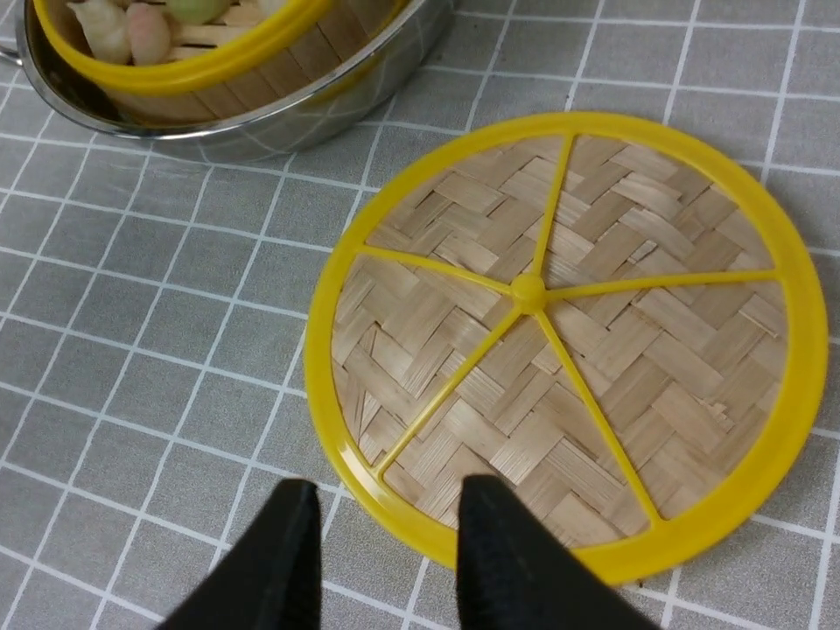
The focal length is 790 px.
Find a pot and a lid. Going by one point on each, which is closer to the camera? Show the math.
Pot: at (293, 123), depth ≈ 40.9 cm
Lid: at (592, 366), depth ≈ 32.5 cm
Compare the depths: 32.5 < 40.9
Closer to the camera: lid
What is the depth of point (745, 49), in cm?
39.2
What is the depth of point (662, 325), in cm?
32.5
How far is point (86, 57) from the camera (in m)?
0.431
